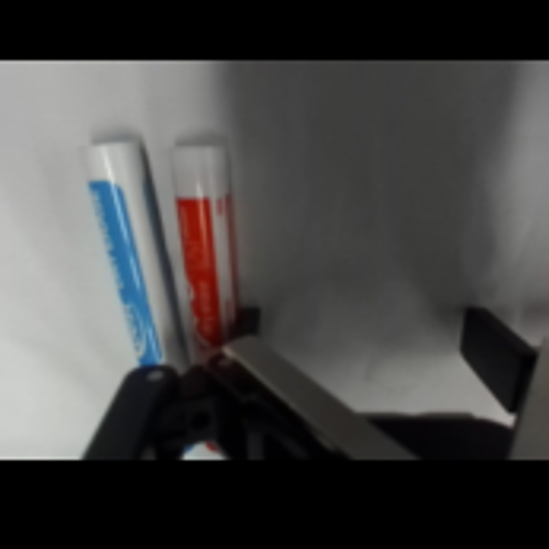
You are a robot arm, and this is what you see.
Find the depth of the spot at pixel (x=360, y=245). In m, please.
Approximately 0.143 m

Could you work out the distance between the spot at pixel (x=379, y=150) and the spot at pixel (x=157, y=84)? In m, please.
Approximately 0.079 m

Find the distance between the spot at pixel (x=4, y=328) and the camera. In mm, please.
Approximately 158 mm

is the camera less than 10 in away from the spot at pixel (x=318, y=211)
Yep

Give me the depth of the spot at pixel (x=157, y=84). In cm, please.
Approximately 12.8 cm

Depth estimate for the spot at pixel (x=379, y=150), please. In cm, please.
Approximately 13.2 cm

